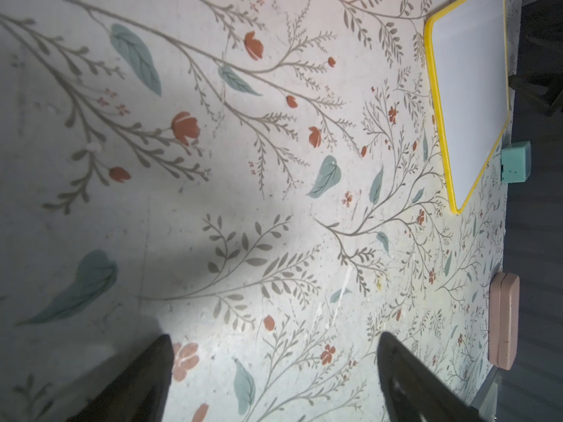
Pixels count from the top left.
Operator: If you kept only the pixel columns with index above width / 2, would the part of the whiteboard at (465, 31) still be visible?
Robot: yes
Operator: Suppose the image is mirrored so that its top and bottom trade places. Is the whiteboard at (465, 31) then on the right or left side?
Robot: right
